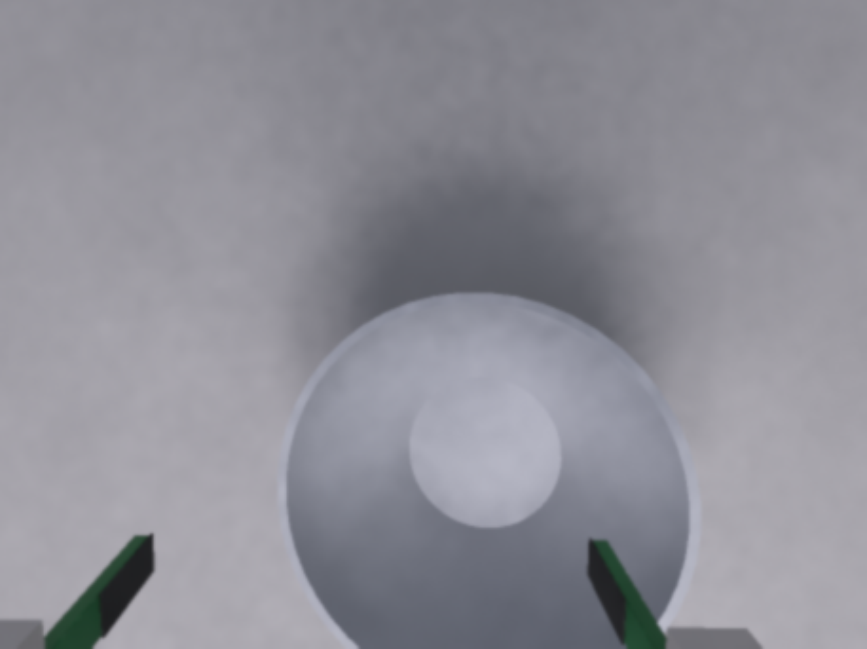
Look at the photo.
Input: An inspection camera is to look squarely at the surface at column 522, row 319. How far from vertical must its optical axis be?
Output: 67 degrees
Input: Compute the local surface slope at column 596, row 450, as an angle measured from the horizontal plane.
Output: 52 degrees
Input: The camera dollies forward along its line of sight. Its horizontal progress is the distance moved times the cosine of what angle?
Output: 81 degrees
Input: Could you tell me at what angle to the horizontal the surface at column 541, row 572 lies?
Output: 53 degrees
